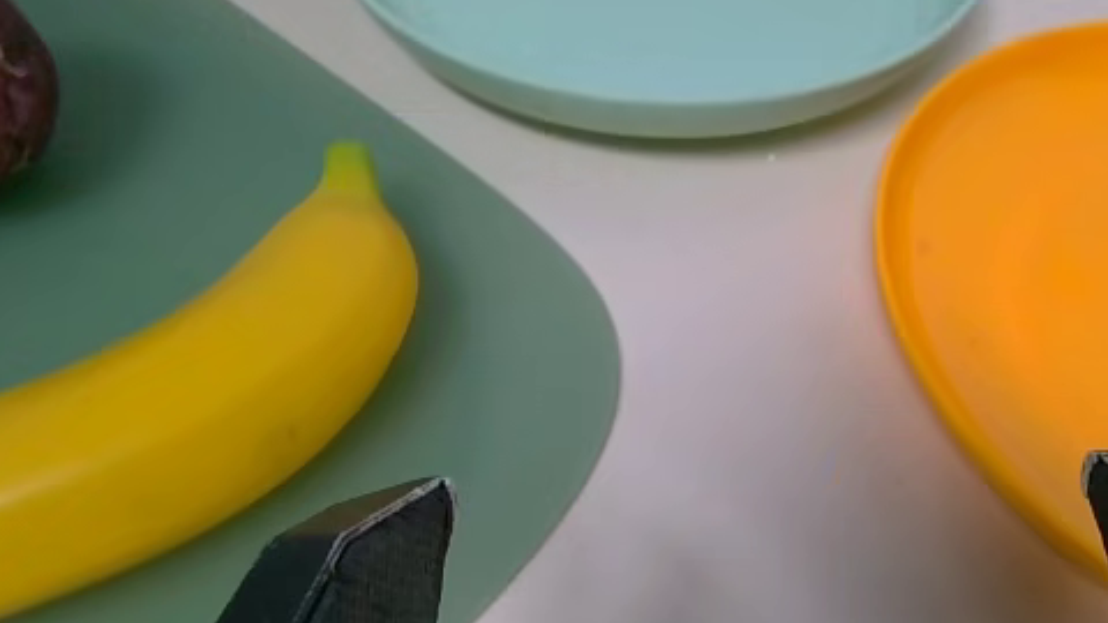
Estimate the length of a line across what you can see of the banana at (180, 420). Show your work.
Actual span ≈ 3.6 cm
Opposite edges: (125, 341), (241, 507)
Apparent span = √((241 − 125)² + (507 − 341)²) = 203 px
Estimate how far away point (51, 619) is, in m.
0.156
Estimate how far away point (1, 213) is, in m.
0.210
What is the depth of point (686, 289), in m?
0.218
